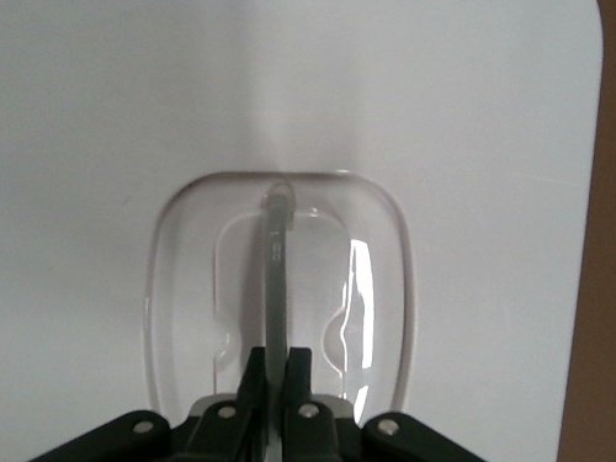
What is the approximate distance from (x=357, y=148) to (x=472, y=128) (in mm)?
46

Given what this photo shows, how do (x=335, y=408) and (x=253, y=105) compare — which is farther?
(x=253, y=105)

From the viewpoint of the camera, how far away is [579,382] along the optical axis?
0.710 ft

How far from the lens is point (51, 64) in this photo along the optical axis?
0.517ft

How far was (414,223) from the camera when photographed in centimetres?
18.7

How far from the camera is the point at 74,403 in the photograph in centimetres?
18.4

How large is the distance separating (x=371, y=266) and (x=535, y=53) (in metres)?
0.103

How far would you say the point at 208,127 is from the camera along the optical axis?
169mm

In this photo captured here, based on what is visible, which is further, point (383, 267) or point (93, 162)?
point (383, 267)

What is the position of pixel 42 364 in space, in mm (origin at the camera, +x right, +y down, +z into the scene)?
(-99, 50, 179)

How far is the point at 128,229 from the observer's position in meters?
0.174

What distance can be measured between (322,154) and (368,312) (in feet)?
0.218

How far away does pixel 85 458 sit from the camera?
101mm

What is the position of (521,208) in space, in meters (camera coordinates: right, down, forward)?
(0.087, -0.009, 0.192)

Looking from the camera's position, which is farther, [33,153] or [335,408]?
[33,153]

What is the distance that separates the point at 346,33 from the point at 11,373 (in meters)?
0.175

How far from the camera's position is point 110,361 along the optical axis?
18.2cm
